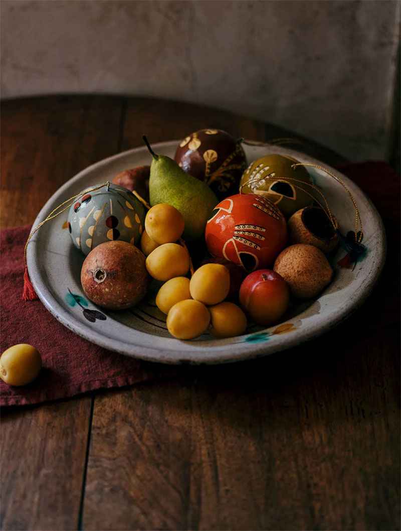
(1) Tell me the distance between the camera and the gold string loop at (60,212).
Solution: roughly 73.4 cm
(2) What's the distance to the painted ornament at (246,231) from the camera position?
Solution: roughly 67.7 cm
(3) Is the point at (23,451) less than 100 cm out from the lens? Answer yes or no.
Solution: yes
(4) Is the camera closer to the point at (179,447) than to the point at (70,238)? Answer yes or no.
Solution: yes
(5) Given the shallow stoneware plate and the point at (253,2), return the one closer to the camera.
Solution: the shallow stoneware plate
